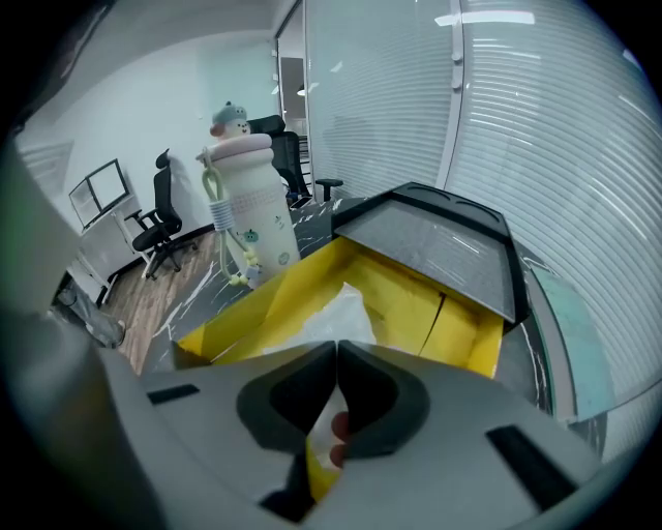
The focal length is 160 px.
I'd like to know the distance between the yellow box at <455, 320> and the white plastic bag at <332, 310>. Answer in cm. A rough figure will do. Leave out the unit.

14

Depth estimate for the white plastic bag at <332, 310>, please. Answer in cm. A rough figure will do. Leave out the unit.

13

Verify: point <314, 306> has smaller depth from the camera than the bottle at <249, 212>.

No.

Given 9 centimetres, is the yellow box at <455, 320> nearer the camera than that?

No.

